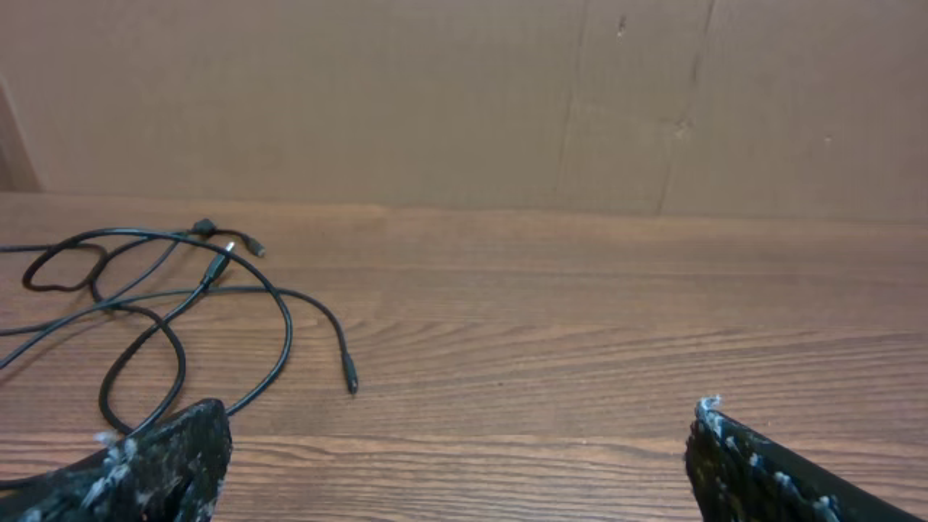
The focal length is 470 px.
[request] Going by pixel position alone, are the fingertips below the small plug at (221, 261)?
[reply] yes
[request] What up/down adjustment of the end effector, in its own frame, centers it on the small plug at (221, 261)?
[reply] down: 124 millimeters
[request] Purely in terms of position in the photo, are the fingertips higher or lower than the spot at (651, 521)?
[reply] higher
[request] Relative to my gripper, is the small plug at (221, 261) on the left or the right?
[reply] left
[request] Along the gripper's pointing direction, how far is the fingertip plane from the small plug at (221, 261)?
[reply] 331 millimeters
